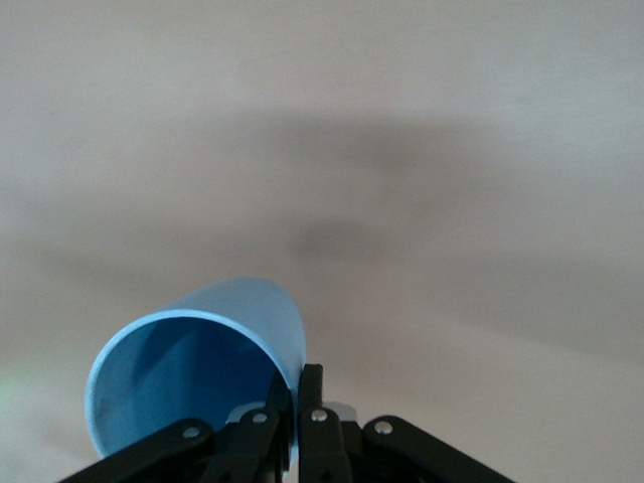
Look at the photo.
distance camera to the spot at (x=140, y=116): 16in
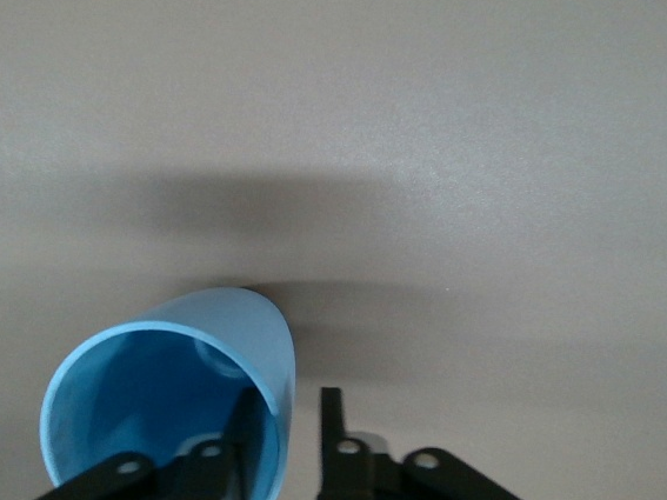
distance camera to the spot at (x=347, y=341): 10in
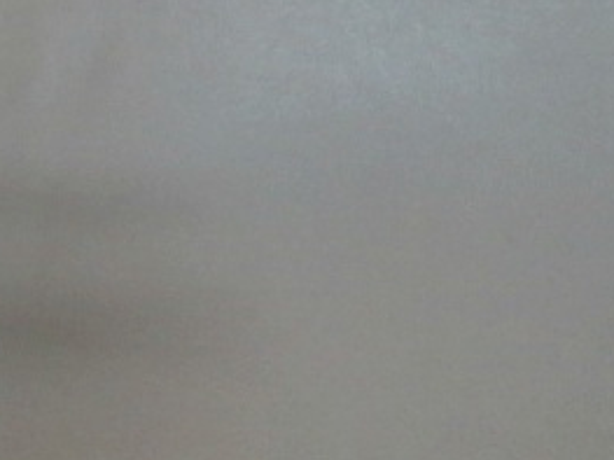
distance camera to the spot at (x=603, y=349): 25in
